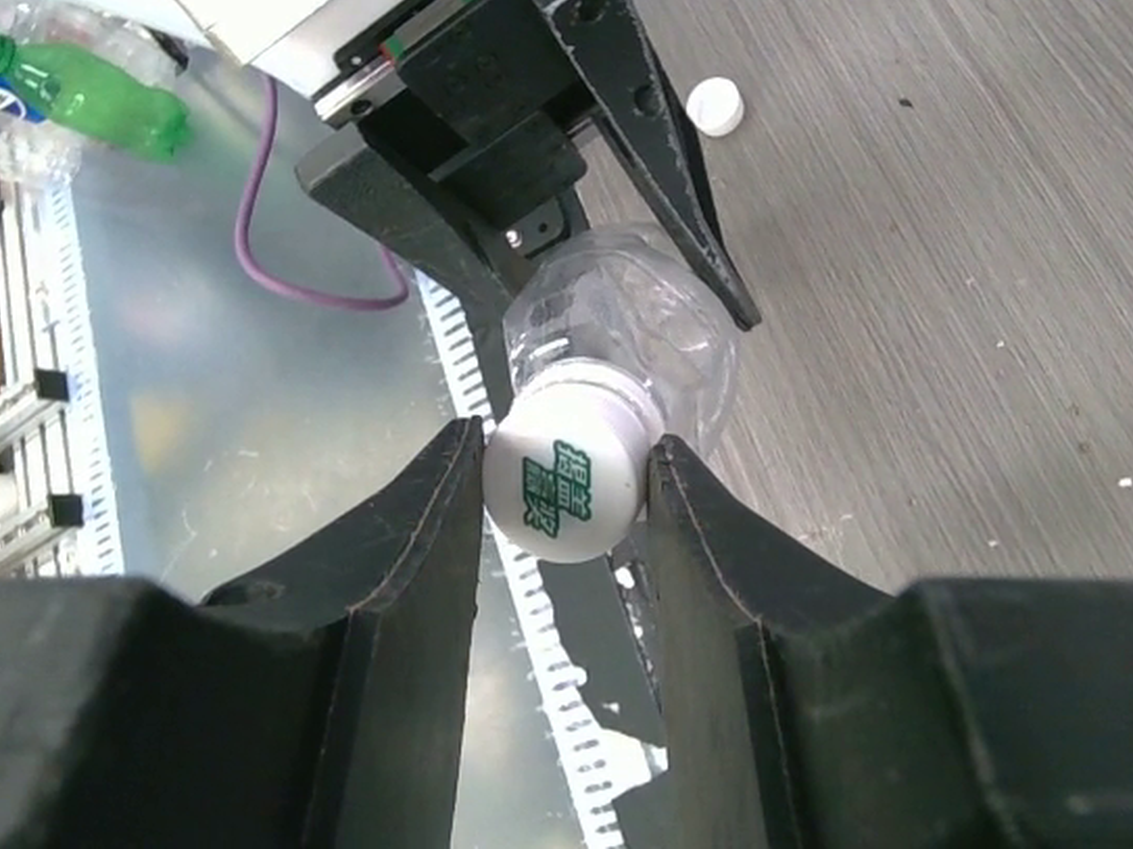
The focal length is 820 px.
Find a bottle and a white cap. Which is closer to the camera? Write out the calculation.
Bottle: at (80, 88), depth ≈ 61.9 cm
White cap: at (566, 457), depth ≈ 13.8 cm
Depths: 13.8 < 61.9
Closer to the camera: white cap
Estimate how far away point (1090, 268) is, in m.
0.38
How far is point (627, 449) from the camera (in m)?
0.14
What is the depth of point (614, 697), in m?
0.45
